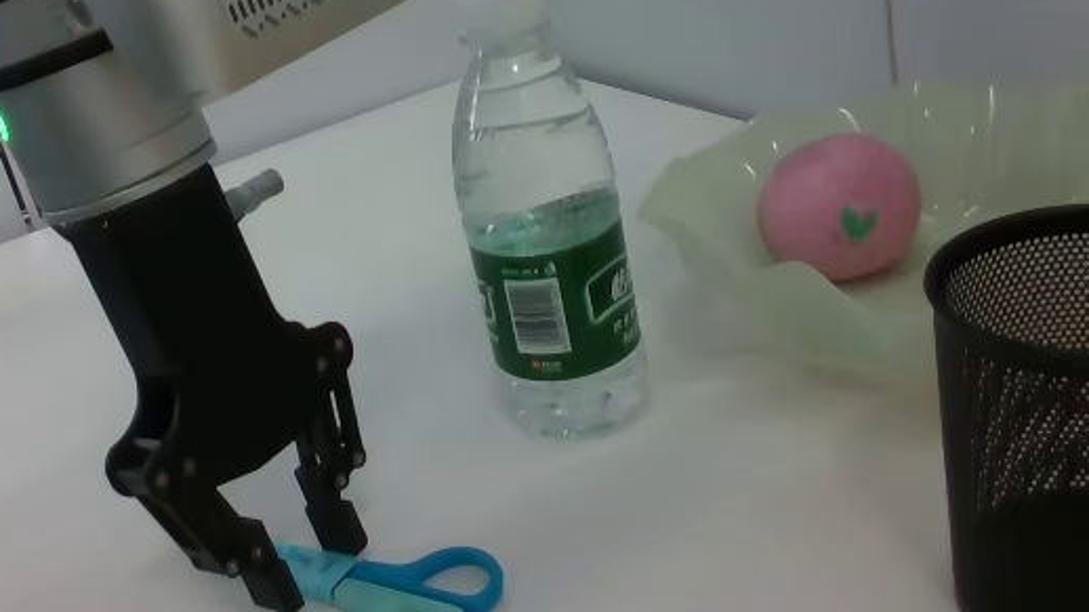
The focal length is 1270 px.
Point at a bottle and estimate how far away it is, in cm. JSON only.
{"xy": [545, 251], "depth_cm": 46.2}
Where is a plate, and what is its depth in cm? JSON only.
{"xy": [732, 259], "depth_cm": 54.3}
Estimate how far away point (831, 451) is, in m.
0.455
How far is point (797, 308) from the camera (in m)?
0.473
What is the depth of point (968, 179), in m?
0.586
